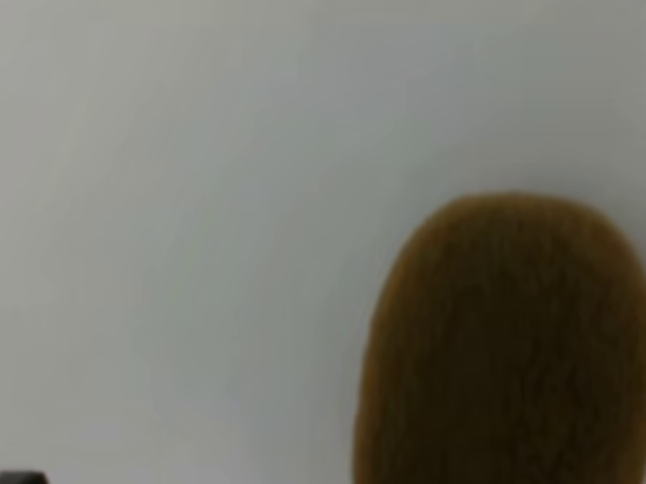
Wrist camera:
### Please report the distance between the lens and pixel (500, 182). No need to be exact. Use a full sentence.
From where the picture was taken, pixel (500, 182) is about 8 inches away.

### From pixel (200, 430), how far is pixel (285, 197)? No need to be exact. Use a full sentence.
The Euclidean distance from pixel (200, 430) to pixel (285, 197) measures 2 inches.

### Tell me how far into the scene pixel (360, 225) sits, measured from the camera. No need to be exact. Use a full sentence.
Pixel (360, 225) is at a depth of 8 inches.

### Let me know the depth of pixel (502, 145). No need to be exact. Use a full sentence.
The estimated depth of pixel (502, 145) from the camera is 7 inches.

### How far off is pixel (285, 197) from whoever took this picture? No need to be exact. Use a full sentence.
The distance from the camera to pixel (285, 197) is 8 inches.

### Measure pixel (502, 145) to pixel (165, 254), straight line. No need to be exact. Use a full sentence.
The vector from pixel (502, 145) to pixel (165, 254) has a length of 3 inches.

